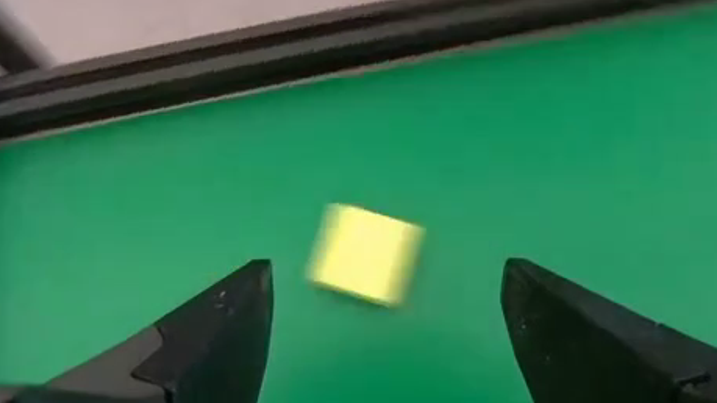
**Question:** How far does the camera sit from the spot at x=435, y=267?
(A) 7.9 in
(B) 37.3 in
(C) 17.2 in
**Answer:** (A) 7.9 in

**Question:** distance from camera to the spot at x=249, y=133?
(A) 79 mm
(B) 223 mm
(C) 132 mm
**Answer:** (B) 223 mm

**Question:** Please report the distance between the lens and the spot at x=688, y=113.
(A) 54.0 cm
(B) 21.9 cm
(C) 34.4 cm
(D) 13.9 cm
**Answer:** (B) 21.9 cm

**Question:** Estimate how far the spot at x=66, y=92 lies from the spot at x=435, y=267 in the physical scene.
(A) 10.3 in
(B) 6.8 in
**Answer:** (B) 6.8 in

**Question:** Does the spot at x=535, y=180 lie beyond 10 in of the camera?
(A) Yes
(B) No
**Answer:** (B) No

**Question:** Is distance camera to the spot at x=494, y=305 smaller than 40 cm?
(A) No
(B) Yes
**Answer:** (B) Yes

